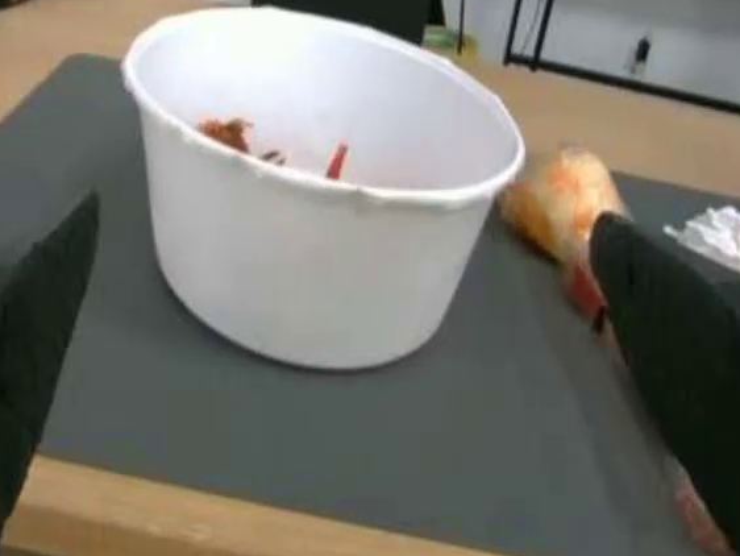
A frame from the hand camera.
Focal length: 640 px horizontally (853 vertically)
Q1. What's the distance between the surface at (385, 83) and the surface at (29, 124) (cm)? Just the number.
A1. 27.7

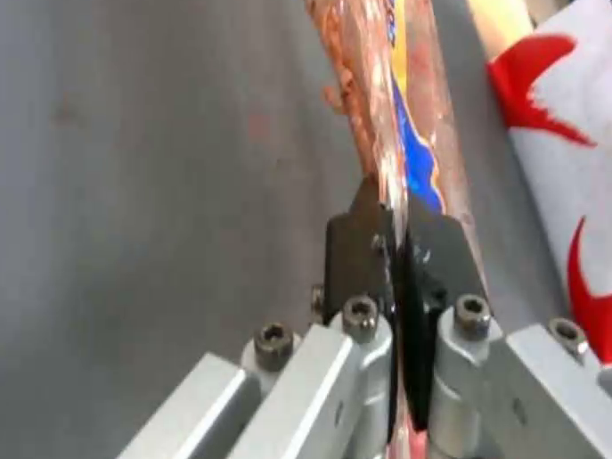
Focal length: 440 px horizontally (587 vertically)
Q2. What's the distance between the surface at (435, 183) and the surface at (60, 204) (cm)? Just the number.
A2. 11.4

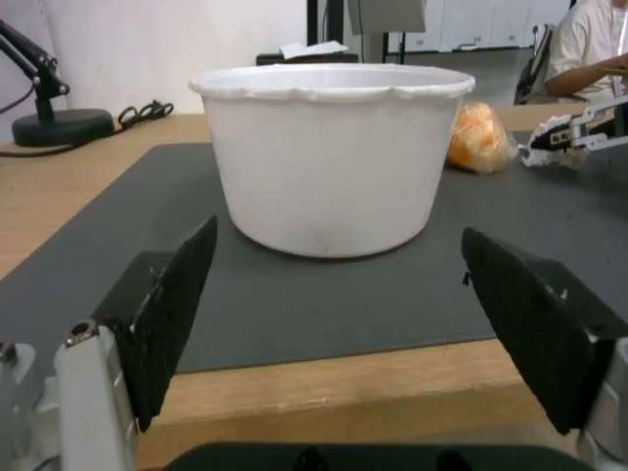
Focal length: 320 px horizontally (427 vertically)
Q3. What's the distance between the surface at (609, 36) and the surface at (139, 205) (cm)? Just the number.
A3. 234.6

